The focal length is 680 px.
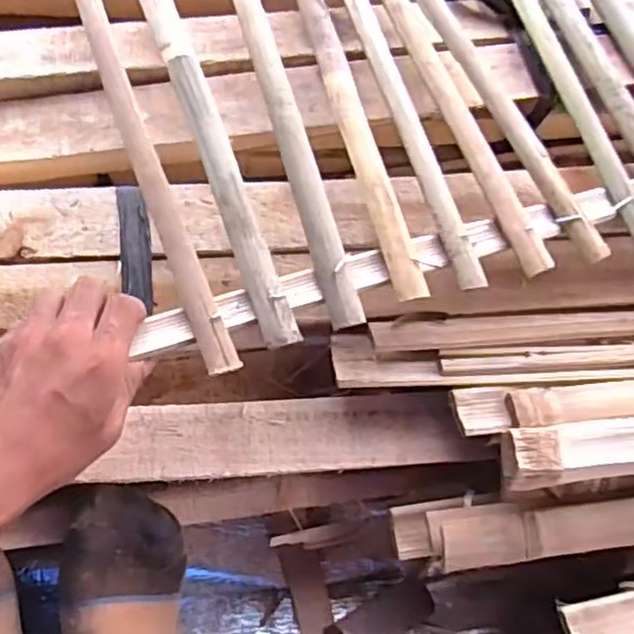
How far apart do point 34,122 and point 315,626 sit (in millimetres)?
424

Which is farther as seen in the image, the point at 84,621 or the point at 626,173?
the point at 626,173

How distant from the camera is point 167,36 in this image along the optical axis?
1.501ft

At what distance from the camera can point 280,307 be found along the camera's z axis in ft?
1.370

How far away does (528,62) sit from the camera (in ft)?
1.784

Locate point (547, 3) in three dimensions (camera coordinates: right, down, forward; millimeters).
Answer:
(165, -233, 550)

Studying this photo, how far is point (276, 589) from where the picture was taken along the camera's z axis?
20.50 inches

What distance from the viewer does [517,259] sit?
47.0cm

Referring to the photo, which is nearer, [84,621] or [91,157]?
[84,621]

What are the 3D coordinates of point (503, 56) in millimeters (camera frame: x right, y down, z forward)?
(134, -195, 546)

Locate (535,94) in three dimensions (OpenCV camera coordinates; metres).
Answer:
(0.153, -0.162, 0.537)

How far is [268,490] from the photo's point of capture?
1.579 feet

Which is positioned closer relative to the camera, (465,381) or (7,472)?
(7,472)

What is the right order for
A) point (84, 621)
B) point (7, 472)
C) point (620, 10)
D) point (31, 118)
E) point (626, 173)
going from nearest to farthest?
point (7, 472) → point (84, 621) → point (31, 118) → point (626, 173) → point (620, 10)

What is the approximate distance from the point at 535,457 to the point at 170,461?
228 mm

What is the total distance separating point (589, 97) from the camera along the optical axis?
21.00 inches

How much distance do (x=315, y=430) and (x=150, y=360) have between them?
132 millimetres

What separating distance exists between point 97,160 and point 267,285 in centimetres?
16.3

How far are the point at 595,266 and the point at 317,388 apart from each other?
0.200 meters

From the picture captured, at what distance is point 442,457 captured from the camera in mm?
484

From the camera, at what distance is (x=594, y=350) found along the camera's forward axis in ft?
1.632

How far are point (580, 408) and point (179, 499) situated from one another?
27.2 centimetres

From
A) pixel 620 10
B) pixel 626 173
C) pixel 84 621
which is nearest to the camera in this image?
pixel 84 621
